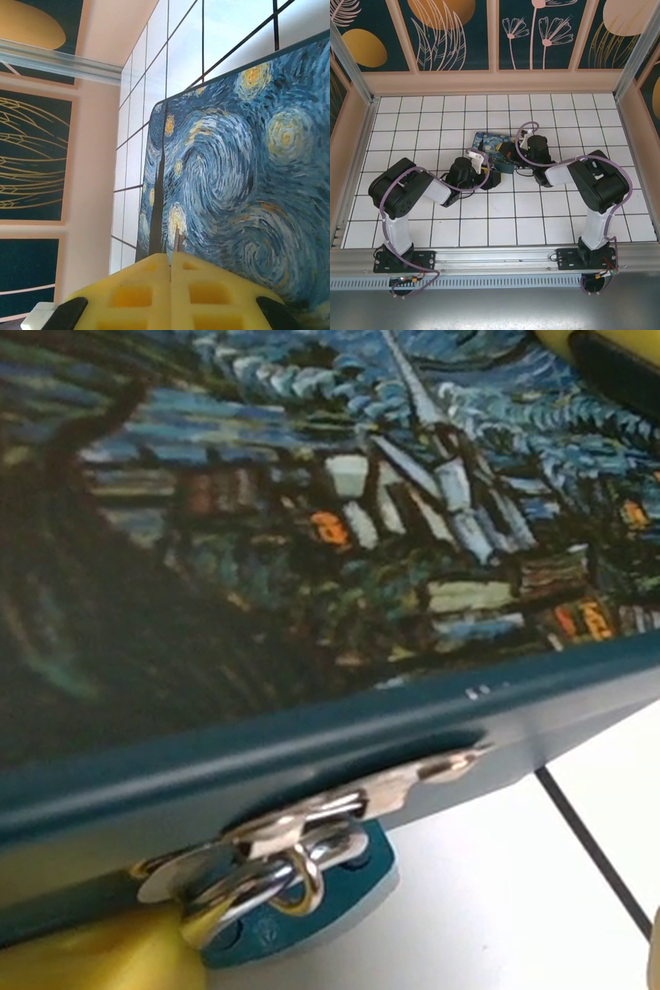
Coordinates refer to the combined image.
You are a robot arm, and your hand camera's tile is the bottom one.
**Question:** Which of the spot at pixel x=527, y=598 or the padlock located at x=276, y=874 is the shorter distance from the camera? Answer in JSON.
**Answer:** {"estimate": "spot at pixel x=527, y=598"}

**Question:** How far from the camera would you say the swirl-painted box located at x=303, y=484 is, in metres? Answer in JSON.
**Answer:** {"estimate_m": 0.06}

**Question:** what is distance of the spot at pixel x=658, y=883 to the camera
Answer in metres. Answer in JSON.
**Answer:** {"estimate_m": 0.15}

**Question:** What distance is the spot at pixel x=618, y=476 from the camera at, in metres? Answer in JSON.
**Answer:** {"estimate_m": 0.07}

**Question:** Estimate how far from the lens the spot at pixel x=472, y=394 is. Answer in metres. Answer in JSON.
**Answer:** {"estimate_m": 0.07}

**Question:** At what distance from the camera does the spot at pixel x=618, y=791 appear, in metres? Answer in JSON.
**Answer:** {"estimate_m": 0.16}

